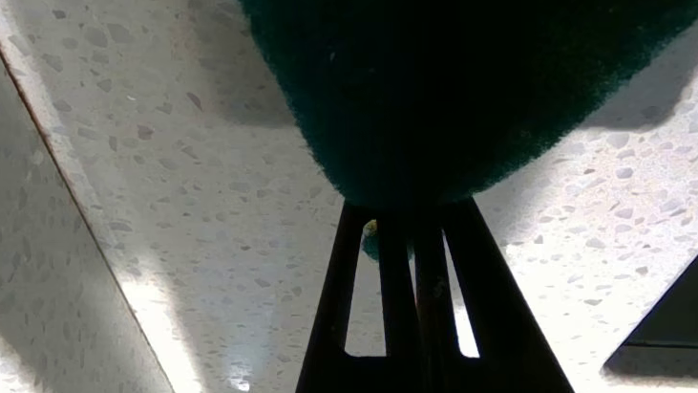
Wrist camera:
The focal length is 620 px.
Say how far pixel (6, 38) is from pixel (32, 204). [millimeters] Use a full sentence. The segment joining pixel (6, 38) and pixel (32, 204) has a length of 35 millimeters.
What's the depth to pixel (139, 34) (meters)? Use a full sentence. From the lens, pixel (139, 34) is about 0.111 meters away.
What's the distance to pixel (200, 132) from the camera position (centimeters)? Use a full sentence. Looking through the camera, pixel (200, 132) is about 13.0 centimeters away.
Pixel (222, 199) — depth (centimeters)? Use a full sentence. Along the camera's viewing axis, pixel (222, 199) is 14.7 centimeters out.
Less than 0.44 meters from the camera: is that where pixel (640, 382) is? yes
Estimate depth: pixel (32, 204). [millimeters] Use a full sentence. Pixel (32, 204) lies at roughly 129 millimeters from the camera.
